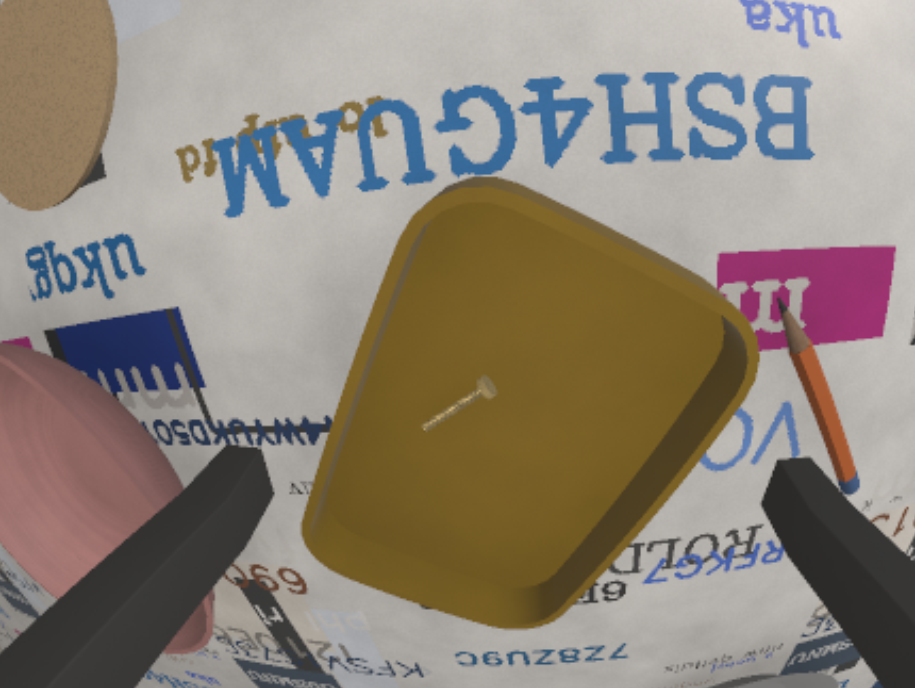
If I want the fingers aimed exactly at the bowl located at (56, 467), how do I shift them without going forward?
241 mm to the left, 77 mm down.
I need the approach-axis distance from the fingertips to the tray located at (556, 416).
64 mm.
With depth held fixed, what translation aligns the gripper with the coaster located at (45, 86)?
174 mm to the left, 101 mm up.
What's the horizontal offset of the tray from the tool tip in this view?
13 mm to the right.
How far must I push the gripper forward so the fingertips line up with the pencil?
57 mm.
How far does the bolt sit from the gripper fingertips?
65 mm.
